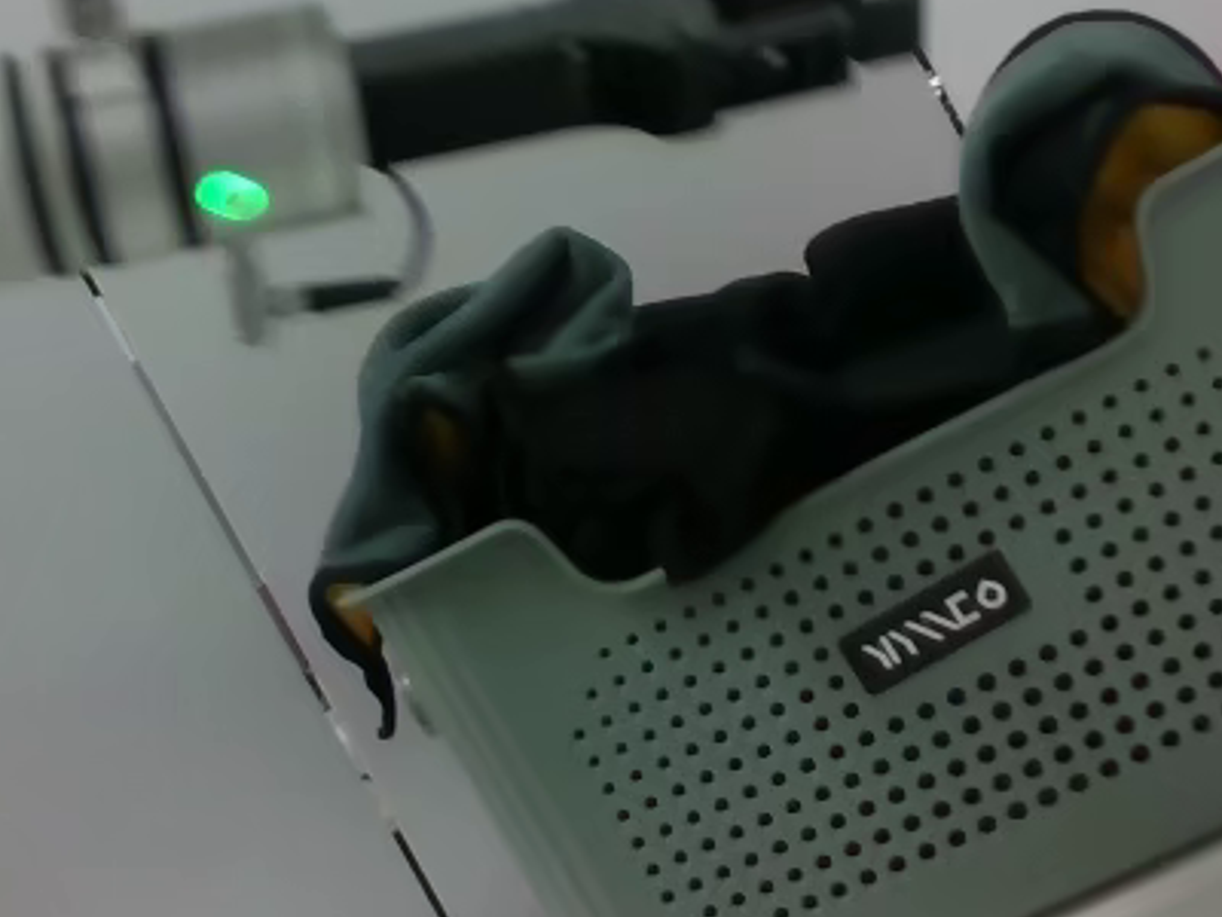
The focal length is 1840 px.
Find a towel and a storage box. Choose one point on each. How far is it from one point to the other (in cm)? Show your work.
Towel: pixel (716, 383), depth ≈ 58.2 cm
Storage box: pixel (960, 707), depth ≈ 57.7 cm
Difference in the image plane ≈ 12.6 cm
Depth difference = 58.2 − 57.7 = 0.5 cm
Straight-line distance = √(difference in the image plane² + depth difference²) = √(12.6² + 0.5²) = 12.6 cm
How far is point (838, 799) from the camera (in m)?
0.587
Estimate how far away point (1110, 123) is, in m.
0.558
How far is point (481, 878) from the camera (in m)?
0.831
